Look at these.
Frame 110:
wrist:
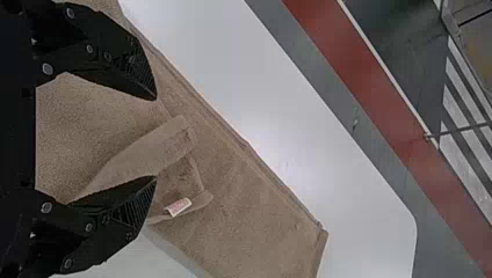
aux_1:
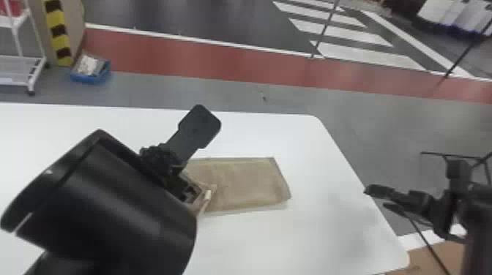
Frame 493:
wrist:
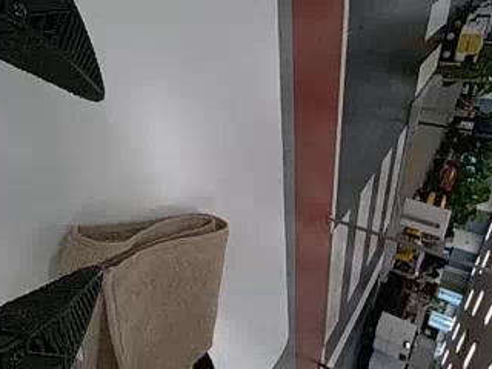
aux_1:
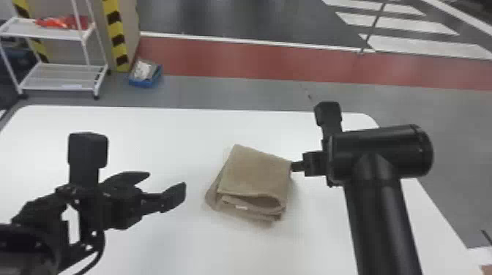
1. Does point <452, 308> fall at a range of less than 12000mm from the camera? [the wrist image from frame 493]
yep
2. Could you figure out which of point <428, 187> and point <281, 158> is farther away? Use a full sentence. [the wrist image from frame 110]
Comparing how far point <428, 187> and point <281, 158> are from the camera, the farther is point <428, 187>.
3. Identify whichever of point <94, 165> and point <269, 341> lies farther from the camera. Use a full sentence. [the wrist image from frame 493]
Between point <94, 165> and point <269, 341>, the more distant from the lens is point <269, 341>.
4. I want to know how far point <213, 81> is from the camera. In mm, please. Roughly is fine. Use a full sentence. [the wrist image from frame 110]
Point <213, 81> is at a depth of 388mm.
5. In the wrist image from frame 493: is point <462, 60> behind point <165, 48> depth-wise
yep
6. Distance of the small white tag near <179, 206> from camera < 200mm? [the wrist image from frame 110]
nope
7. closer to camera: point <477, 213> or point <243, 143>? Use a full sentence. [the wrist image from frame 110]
For point <477, 213> versus point <243, 143>, closer to the camera is point <243, 143>.
